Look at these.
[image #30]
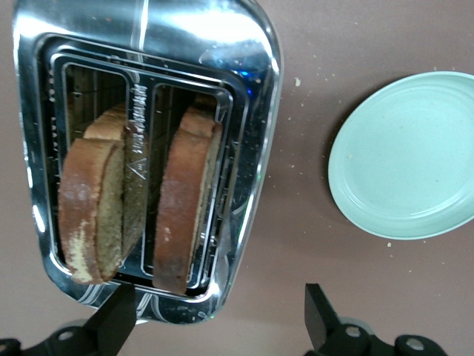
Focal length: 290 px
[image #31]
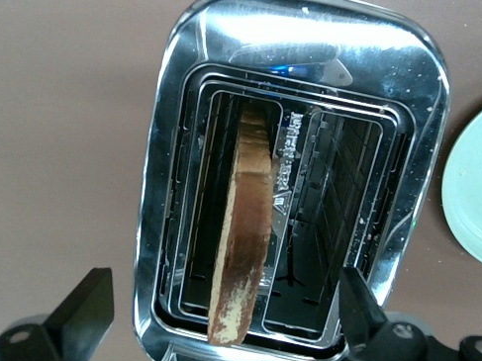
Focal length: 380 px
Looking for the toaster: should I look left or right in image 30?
Left
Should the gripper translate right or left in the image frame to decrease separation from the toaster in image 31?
Right
